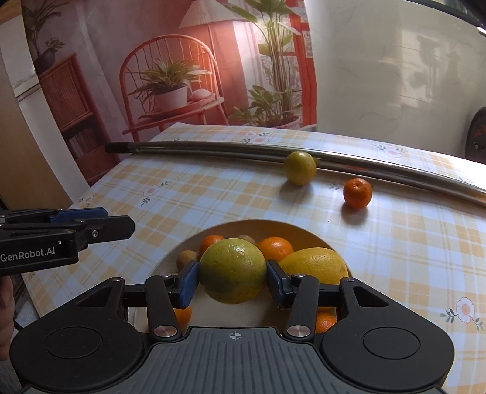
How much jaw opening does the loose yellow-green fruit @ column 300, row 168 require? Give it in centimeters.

4.6

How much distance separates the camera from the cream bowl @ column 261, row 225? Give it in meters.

0.240

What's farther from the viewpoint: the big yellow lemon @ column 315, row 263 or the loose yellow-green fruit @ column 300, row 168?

loose yellow-green fruit

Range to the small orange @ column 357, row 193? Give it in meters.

0.245

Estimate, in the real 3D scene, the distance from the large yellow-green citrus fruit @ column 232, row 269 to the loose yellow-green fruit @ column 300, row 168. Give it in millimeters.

210

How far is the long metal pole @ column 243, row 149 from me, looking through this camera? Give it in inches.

14.9

